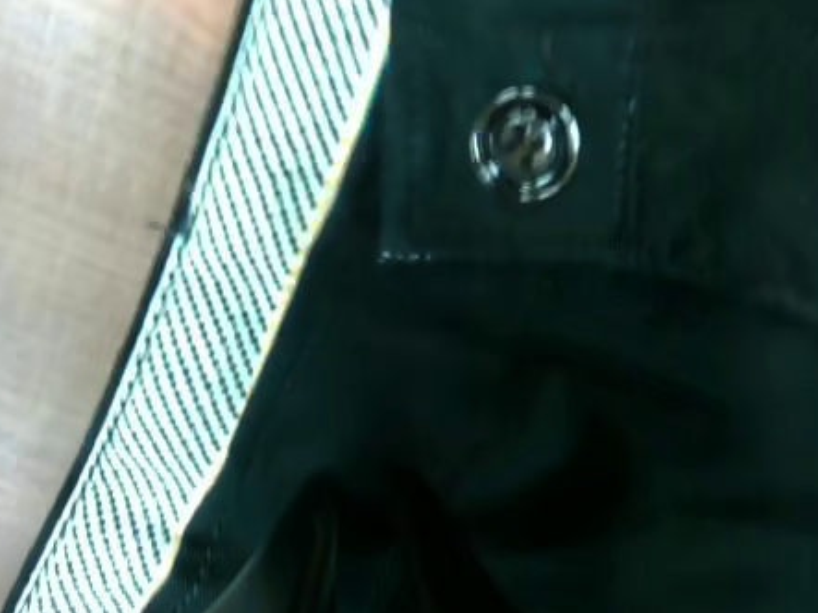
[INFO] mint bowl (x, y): Not in the image
